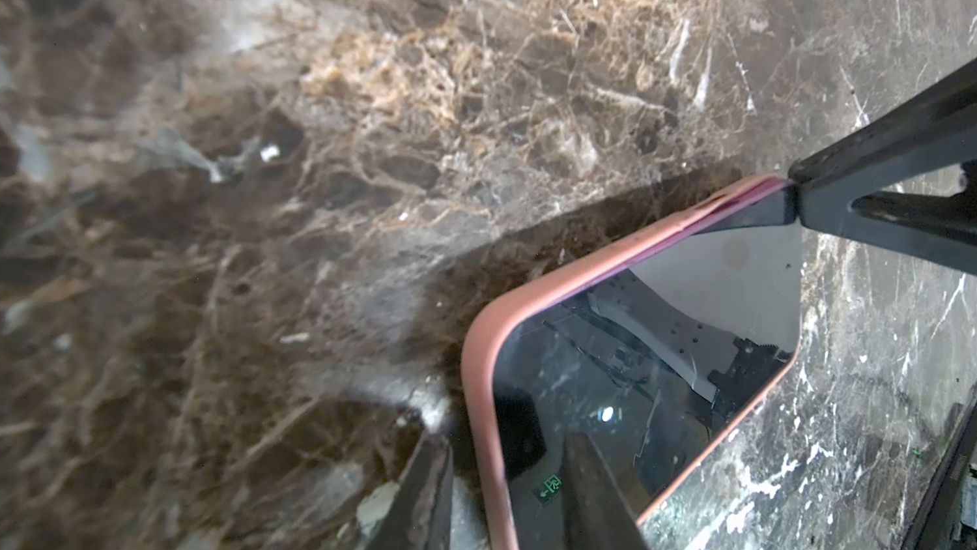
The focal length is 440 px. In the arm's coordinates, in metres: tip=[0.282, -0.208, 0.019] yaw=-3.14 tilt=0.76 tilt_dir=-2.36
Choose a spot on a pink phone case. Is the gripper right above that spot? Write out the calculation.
Pink phone case: at (480, 363)
Going straight down, the gripper lands at: (499, 463)
Error right in the picture ≈ -0.005 m
Error up in the picture ≈ 0.021 m
Picture right, in the arm's axes = (cos(yaw), sin(yaw)) = (cos(-3.14), sin(-3.14)) = (-1.000, -0.002)
Picture up, in the arm's axes = (-sin(yaw), cos(yaw)) = (0.002, -1.000)
Move = error right × picture right + error up × picture up = -0.005 × (-1.000, -0.002) + 0.021 × (0.002, -1.000) = (0.005, -0.021) m
Goal = tip + move = (0.282, -0.208) + (0.005, -0.021) = (0.287, -0.229) m
Distance to move = √(0.005² + (-0.021)²) = 0.022 m
Lined up (within 0.02 m)? 0.022 ≥ 0.02, so no
